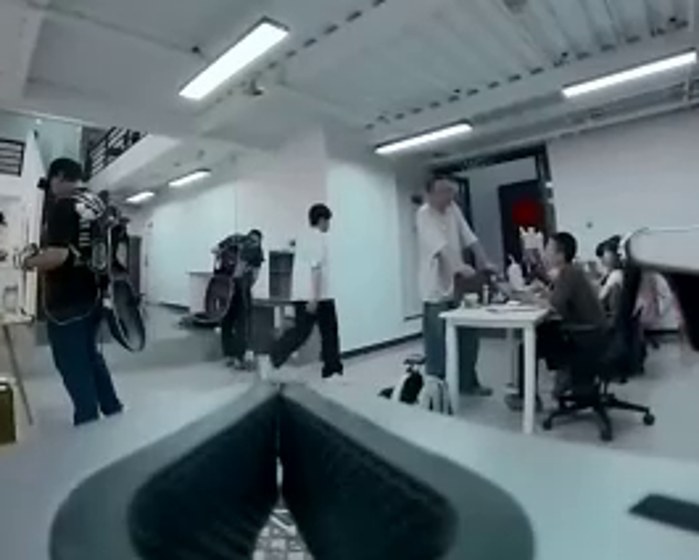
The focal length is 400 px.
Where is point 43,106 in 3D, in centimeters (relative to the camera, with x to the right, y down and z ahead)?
(-298.0, -159.4, 290.9)

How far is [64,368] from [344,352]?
3.26 m

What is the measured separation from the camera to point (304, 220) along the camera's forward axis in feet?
15.91

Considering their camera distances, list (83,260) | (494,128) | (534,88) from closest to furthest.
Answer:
(83,260) → (534,88) → (494,128)

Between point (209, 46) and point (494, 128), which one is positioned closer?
point (209, 46)

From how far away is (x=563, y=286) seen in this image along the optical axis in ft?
8.35

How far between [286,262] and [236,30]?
297.5 cm

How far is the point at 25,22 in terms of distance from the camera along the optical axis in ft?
5.89

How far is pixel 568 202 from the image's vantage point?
5.02 metres

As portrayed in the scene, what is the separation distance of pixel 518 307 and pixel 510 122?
107.06 inches

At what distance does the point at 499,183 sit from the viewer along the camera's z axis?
5.51 metres

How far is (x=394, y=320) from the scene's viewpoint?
553.3cm

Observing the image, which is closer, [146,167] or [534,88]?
[534,88]

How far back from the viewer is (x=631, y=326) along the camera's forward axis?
2457 mm

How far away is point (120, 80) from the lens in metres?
3.05

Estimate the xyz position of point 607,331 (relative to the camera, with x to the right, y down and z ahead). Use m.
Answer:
(1.652, 0.380, 2.459)

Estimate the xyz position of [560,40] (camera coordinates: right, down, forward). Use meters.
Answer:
(1.978, -2.002, 3.017)

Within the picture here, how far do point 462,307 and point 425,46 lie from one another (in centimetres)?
216.8

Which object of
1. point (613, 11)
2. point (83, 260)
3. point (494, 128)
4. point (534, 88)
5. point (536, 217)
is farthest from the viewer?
point (536, 217)

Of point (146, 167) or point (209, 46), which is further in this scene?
point (146, 167)

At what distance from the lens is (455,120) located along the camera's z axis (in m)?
4.29

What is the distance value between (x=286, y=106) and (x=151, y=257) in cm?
416.7

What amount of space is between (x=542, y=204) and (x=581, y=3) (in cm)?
304.4
